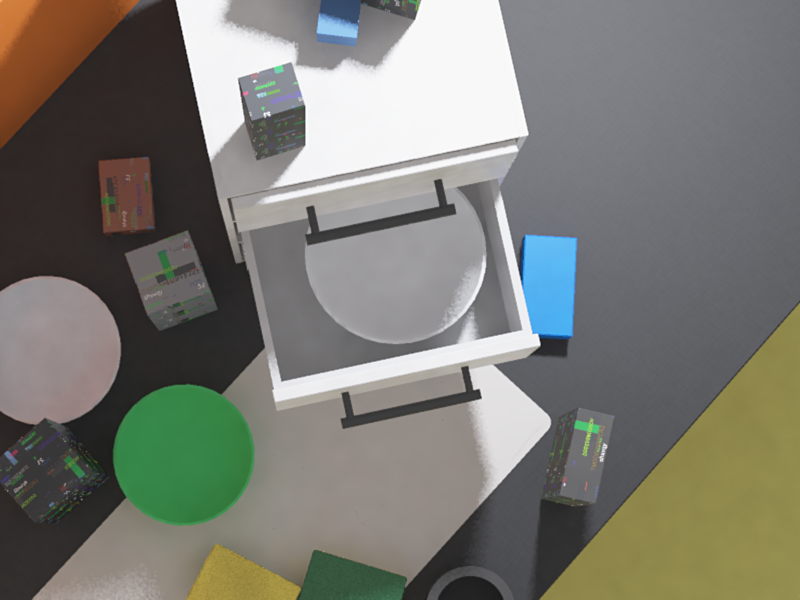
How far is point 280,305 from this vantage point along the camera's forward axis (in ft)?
7.574

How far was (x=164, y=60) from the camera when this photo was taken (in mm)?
2500

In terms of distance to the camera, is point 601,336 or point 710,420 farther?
point 710,420

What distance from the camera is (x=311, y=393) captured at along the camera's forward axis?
2.155 metres

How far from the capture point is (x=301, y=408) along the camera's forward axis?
2.465 metres

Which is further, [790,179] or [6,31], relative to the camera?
[790,179]

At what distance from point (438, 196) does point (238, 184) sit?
20.0 centimetres

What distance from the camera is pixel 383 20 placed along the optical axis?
6.646 ft

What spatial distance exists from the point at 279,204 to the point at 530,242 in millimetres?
494

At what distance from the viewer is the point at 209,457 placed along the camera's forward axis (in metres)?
2.451

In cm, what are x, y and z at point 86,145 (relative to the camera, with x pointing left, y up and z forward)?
(34.7, 17.1, 248.7)

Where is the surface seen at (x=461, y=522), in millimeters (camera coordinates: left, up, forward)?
(-67, -244, 2459)

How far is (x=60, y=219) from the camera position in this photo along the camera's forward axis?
8.127ft

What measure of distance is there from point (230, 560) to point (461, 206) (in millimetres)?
465

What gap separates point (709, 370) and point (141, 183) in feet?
2.163

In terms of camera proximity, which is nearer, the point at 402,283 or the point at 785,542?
the point at 402,283

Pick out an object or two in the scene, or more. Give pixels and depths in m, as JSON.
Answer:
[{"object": "box", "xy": [126, 196], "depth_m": 2.456}, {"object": "bowl", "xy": [54, 350], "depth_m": 2.458}]

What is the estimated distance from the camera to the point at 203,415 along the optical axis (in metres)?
2.451
